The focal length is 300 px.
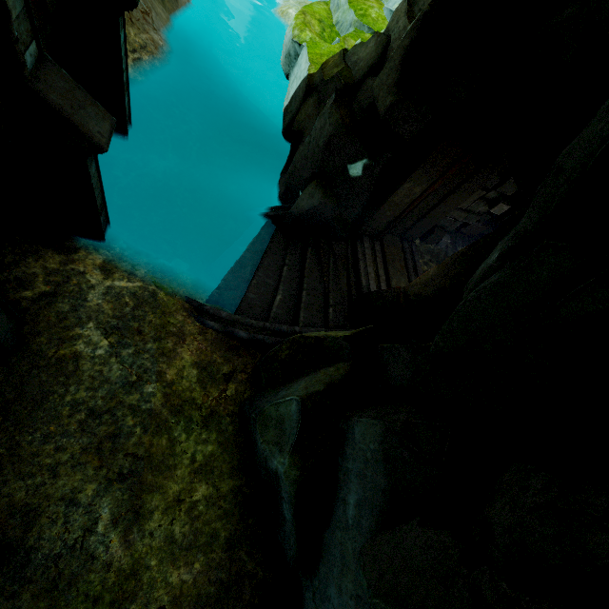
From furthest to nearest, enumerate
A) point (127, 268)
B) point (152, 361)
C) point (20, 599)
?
point (127, 268), point (152, 361), point (20, 599)

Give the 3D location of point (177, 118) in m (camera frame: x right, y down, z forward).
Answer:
(-4.01, -5.88, 9.62)

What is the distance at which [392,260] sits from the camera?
7.76m

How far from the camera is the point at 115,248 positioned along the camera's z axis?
6926 millimetres

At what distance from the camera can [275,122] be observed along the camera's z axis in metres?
11.9

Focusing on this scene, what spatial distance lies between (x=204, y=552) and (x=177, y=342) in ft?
11.7

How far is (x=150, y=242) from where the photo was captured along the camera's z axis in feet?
24.8

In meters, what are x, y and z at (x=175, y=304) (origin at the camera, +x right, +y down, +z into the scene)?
(-2.87, -0.01, 6.78)

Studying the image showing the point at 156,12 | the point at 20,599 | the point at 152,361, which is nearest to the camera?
the point at 20,599

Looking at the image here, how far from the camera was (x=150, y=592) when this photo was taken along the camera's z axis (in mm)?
4312

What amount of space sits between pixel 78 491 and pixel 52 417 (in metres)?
1.18

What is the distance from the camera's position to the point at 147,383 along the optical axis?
5504 mm

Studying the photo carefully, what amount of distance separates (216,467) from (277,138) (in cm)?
1106

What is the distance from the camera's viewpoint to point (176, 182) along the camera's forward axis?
28.9 ft

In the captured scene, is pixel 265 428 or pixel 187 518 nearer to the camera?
pixel 265 428

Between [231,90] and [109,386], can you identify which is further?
[231,90]

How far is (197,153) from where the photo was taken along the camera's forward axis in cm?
959

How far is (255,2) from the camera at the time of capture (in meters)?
14.4

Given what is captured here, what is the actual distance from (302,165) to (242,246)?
8.88 feet

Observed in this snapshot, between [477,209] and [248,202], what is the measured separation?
6.52 m

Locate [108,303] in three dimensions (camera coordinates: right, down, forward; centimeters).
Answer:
(-388, -3, 602)

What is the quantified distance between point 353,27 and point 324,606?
46.1 ft

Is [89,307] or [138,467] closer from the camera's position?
[138,467]
